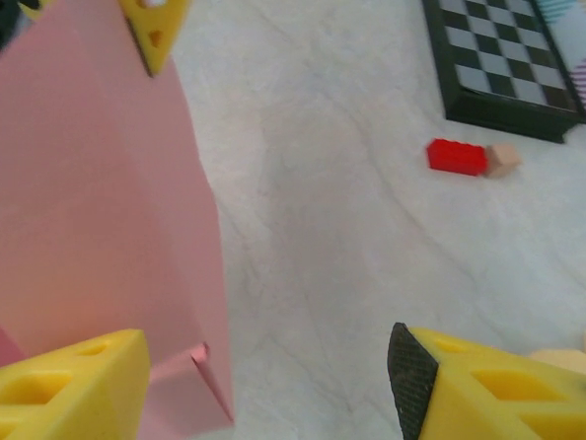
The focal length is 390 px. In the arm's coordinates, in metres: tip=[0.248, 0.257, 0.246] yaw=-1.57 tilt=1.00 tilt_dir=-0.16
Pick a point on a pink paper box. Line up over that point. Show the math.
Pink paper box: at (87, 230)
Going straight down, the gripper lands at: (197, 402)
Error right in the picture ≈ -0.048 m
Error up in the picture ≈ 0.028 m
Picture right, in the arm's axes = (cos(yaw), sin(yaw)) = (cos(-1.57), sin(-1.57)) = (0.001, -1.000)
Picture up, in the arm's axes = (-sin(yaw), cos(yaw)) = (1.000, 0.001)
Move = error right × picture right + error up × picture up = -0.048 × (0.001, -1.000) + 0.028 × (1.000, 0.001) = (0.028, 0.048) m
Target = tip + move = (0.248, 0.257) + (0.028, 0.048) = (0.276, 0.305) m
Distance to move = √(0.028² + 0.048²) = 0.056 m
Lined up to begin with (within 0.02 m)? 0.056 ≥ 0.02, so no
